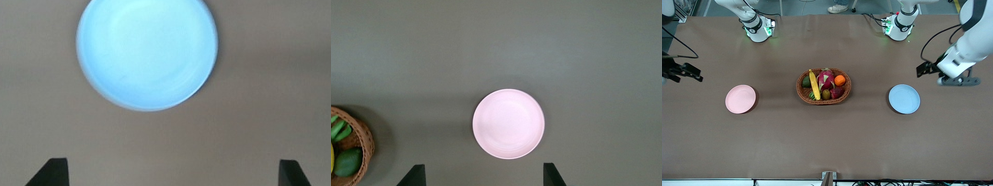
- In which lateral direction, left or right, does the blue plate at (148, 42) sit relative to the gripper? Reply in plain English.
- Relative to the end effector, the blue plate at (148, 42) falls on the left.
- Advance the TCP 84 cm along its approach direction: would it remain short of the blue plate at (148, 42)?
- no
